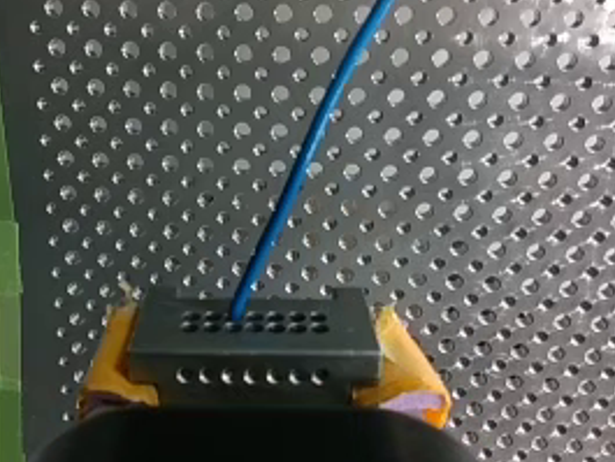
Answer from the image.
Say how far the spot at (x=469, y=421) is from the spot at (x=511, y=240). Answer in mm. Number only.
116
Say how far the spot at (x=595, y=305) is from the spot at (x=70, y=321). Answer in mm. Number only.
302
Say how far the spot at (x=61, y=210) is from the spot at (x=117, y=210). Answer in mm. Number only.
32
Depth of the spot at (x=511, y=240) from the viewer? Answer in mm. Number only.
390
